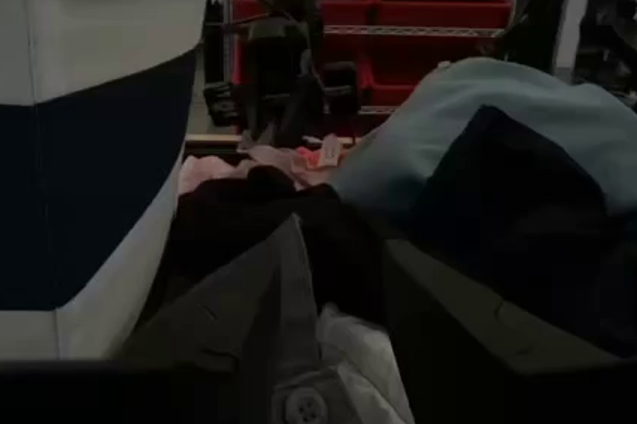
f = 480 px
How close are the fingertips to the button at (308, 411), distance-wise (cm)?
9.7
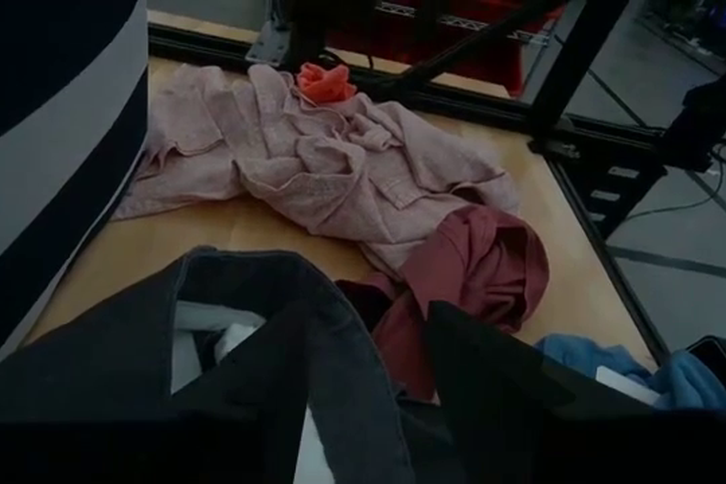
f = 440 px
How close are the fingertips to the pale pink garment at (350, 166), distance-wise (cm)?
28.1
